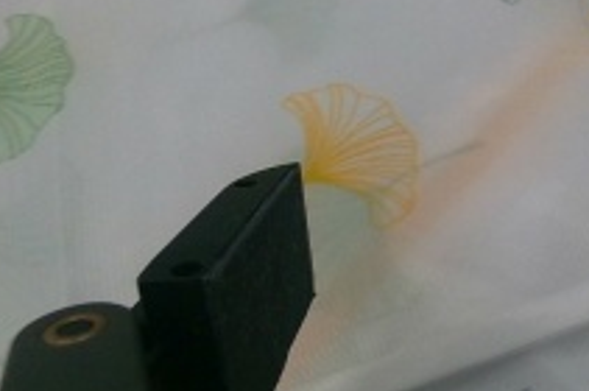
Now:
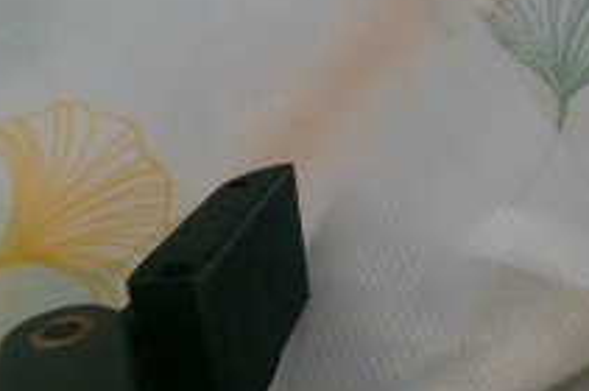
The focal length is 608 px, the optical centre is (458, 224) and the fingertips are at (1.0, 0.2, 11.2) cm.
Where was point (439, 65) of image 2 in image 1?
out of view
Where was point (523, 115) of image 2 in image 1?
out of view
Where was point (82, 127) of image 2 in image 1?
[350, 101]
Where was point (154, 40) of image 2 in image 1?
[399, 49]
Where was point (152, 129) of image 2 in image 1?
[399, 106]
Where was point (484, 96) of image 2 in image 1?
out of view
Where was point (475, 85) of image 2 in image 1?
out of view
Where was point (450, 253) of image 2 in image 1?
out of view
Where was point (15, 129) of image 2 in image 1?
[303, 99]
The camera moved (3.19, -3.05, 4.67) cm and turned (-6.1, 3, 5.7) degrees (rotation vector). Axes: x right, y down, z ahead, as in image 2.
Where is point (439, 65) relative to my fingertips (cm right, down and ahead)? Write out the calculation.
Same point in image 1: out of view, so can't triangulate
Depth by eye ≈ 12.6 cm
Right of the camera = (x - centre x) · depth / focal length = (439 - 458) · 12.6 / 608 = -0.4 cm
Down from the camera = (y - centre y) · depth / focal length = (65 - 224) · 12.6 / 608 = -3.3 cm
From the fingertips = (right, down, depth) - fingertips = (-0.4, -3.3, 12.6) - (1.0, 0.2, 11.2) = (-1.4, -3.5, 1.4) cm
Would closing now pinch that exact spot? no
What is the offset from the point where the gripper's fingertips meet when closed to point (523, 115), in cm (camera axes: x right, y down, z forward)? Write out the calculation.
Same point in image 1: out of view, so can't triangulate
Depth by eye ≈ 12.0 cm
Right of the camera = (x - centre x) · depth / focal length = (523 - 458) · 12.0 / 608 = 1.3 cm
Down from the camera = (y - centre y) · depth / focal length = (115 - 224) · 12.0 / 608 = -2.2 cm
From the fingertips = (right, down, depth) - fingertips = (1.3, -2.2, 12.0) - (1.0, 0.2, 11.2) = (0.3, -2.4, 0.8) cm
Would closing now pinch that exact spot? no
